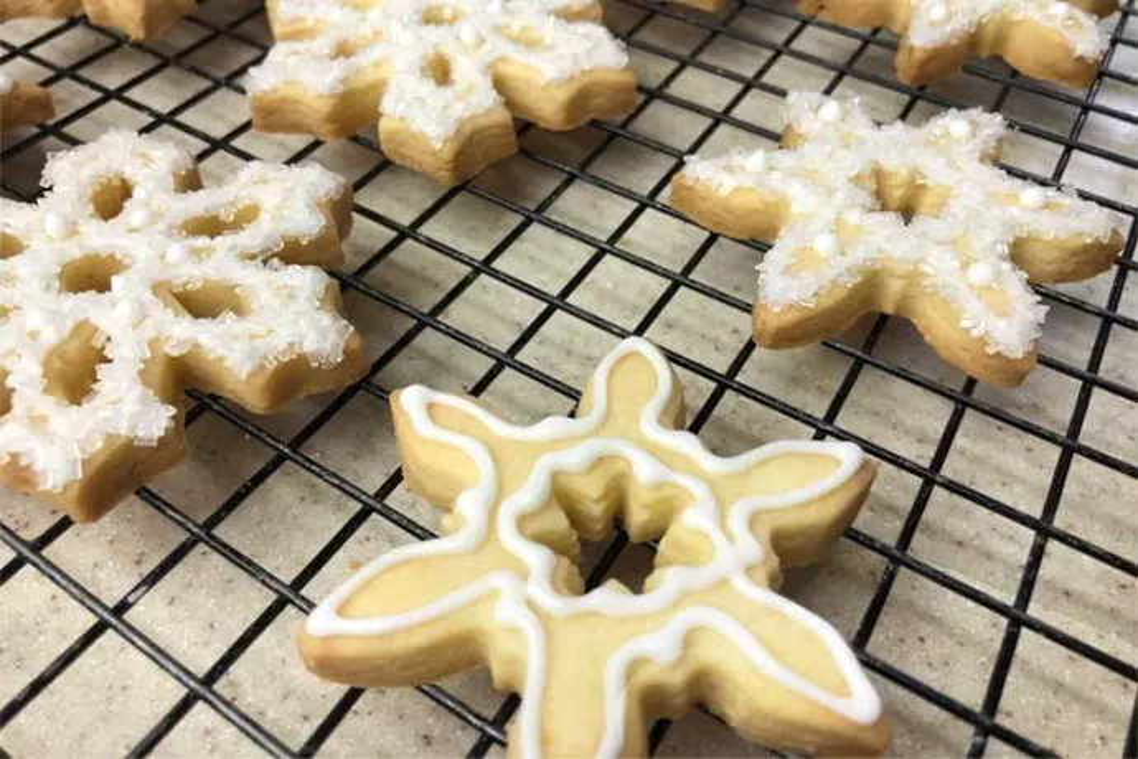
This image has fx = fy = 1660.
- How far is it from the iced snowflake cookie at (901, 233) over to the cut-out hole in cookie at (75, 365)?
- It's about 14.7 cm.
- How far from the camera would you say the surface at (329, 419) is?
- Around 29.4 cm.
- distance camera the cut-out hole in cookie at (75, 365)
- It's 28.2 cm away.
